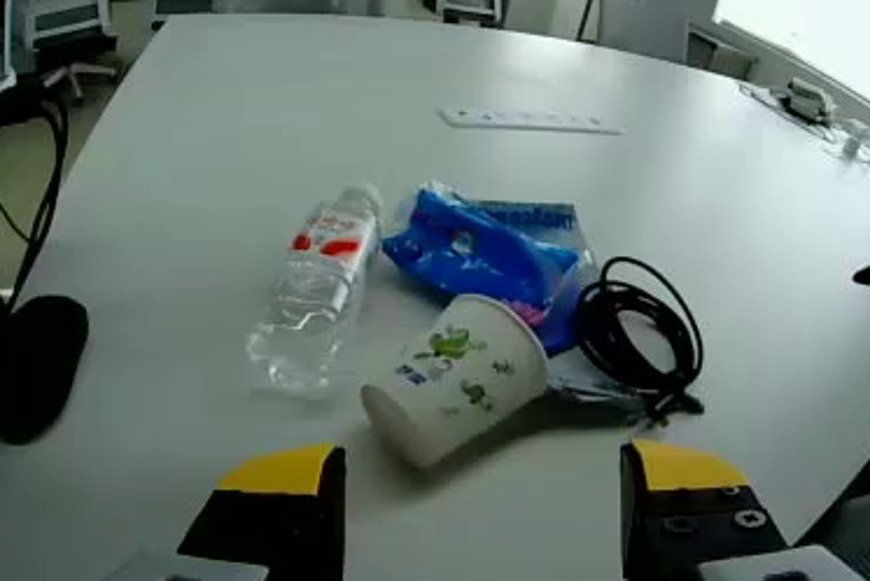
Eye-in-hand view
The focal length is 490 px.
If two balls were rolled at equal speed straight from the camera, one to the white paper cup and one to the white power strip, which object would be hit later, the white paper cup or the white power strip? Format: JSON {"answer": "the white power strip"}
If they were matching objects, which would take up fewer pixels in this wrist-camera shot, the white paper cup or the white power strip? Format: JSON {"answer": "the white power strip"}
